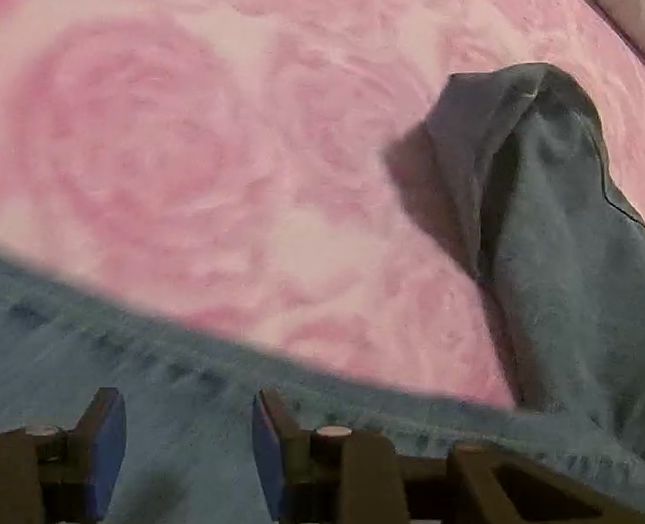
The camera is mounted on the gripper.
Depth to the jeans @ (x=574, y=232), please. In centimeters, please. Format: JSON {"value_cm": 34.6}
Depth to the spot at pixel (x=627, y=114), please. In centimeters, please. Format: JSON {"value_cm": 56.8}
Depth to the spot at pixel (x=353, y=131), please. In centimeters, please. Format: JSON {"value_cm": 32.6}
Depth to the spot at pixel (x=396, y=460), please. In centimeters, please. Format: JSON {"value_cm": 9.5}
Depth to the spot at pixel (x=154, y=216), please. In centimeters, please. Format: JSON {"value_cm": 23.9}
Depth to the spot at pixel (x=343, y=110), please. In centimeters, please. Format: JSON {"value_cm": 32.7}
